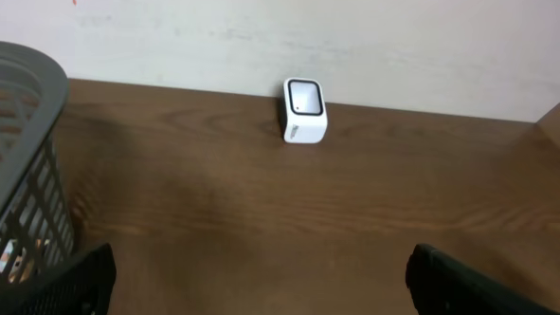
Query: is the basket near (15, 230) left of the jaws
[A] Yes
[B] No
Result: A
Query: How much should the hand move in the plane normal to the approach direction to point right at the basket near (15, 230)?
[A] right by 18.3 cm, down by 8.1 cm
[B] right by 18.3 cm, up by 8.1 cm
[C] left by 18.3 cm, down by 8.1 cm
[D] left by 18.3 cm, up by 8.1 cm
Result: C
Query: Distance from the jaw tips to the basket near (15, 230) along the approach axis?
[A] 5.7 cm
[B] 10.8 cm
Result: B
